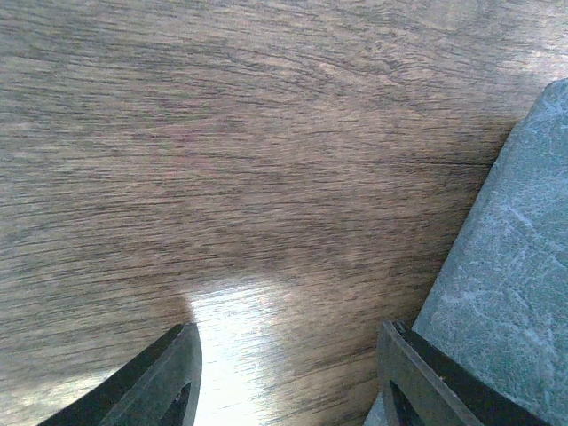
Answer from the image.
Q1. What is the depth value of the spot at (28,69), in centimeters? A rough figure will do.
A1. 7cm

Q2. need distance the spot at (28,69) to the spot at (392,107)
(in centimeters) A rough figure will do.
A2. 9cm

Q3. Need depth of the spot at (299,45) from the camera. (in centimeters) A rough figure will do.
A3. 9cm

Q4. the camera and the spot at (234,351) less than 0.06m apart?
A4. no

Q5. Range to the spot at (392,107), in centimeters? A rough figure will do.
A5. 10cm

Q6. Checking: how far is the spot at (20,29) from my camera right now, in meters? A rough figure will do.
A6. 0.07m

